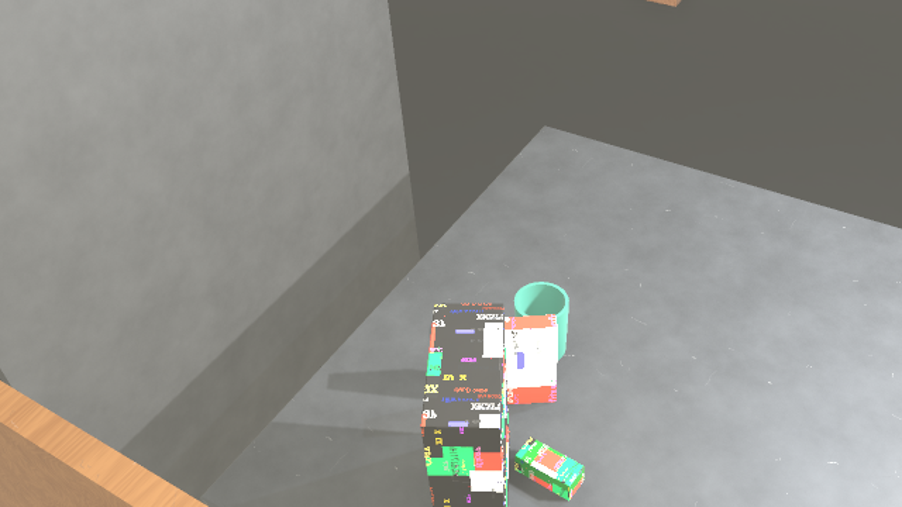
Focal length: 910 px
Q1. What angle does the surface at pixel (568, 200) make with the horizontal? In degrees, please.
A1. Roughly 0°.

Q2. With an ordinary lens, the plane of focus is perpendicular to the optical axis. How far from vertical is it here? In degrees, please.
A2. Roughly 42°.

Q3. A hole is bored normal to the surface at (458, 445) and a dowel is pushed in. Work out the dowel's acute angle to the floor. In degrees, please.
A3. Roughly 0°.

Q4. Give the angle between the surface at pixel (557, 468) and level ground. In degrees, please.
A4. Roughly 1°.

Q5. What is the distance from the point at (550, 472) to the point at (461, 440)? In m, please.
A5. Roughly 0.20 m.

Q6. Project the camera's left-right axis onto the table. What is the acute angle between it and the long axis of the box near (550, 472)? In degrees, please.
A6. Roughly 37°.

